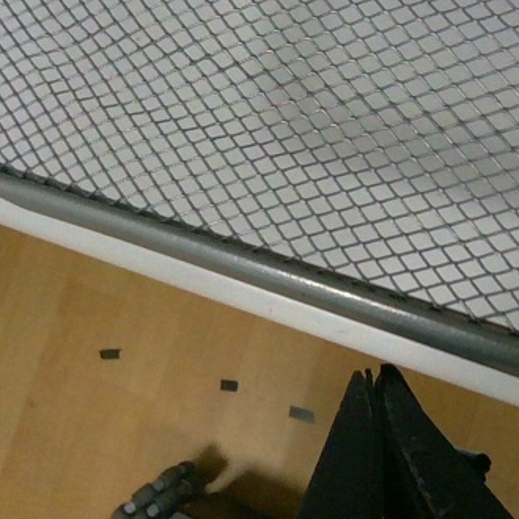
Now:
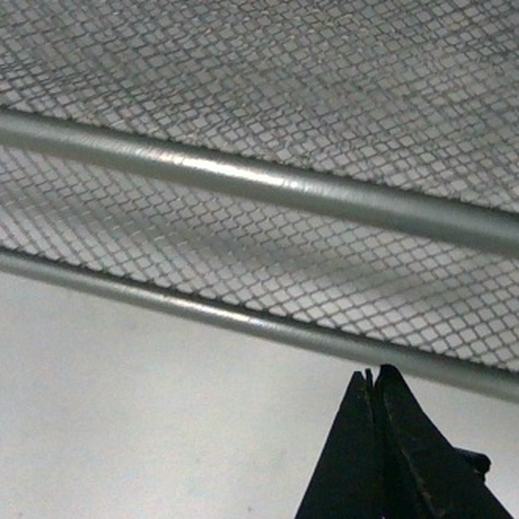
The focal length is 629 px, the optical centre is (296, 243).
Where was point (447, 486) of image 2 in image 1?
on the gripper
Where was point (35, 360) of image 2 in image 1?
[437, 65]
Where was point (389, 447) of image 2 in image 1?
on the gripper
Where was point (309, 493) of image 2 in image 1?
on the gripper
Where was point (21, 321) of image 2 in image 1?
[420, 30]
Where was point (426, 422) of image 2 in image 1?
on the gripper
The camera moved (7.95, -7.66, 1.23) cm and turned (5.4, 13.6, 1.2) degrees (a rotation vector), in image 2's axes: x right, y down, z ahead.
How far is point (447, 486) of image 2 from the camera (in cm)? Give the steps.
Match in image 1: it moves with the camera, so can't triangulate
Depth ≈ 7.4 cm
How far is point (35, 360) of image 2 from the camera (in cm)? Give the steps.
Match in image 1: (437, 65)
Lens distortion: small
Corrected for the turn = (437, 65) rotated by (-5.4, -13.6, -1.2) degrees = (281, 130)
Disparity in x = 281 - 35 = 246 px
Pixels from centre = 281 - 296 = -15 px
Depth = (focal length * move right - pixels from centre * move ahead) / disparity = (629 * 7.95 - (-15) * 1.23) / 246 = (5000.55 - (-18.45)) / 246 = 5019 / 246 = 20.4 cm
